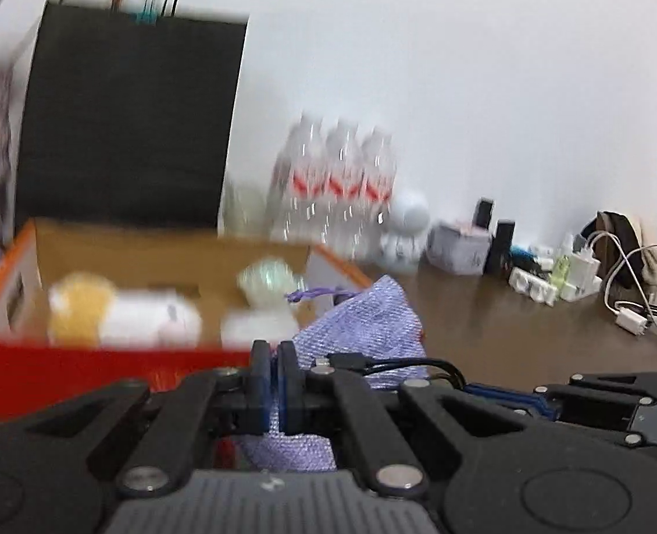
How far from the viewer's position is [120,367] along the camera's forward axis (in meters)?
0.239

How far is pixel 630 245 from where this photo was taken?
0.975m

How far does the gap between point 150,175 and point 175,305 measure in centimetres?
22.9

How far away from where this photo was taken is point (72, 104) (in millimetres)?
404

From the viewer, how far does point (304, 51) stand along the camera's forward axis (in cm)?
61.0

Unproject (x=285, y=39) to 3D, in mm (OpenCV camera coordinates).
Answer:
(-57, -343, 590)

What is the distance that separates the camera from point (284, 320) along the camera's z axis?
1.176 feet

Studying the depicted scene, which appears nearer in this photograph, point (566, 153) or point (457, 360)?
point (457, 360)

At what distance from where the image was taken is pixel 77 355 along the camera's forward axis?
0.224m

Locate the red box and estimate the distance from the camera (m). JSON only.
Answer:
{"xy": [104, 367], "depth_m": 0.235}

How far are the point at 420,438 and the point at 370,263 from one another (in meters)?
0.663

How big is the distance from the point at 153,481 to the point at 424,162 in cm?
78.5

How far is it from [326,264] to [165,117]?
0.255m

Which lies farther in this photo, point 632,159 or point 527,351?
point 632,159

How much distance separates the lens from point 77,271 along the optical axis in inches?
16.32

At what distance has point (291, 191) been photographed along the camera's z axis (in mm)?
625

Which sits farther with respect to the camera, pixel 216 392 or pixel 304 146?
pixel 304 146

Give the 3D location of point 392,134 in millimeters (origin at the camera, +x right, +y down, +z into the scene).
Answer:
(116, -230, 730)
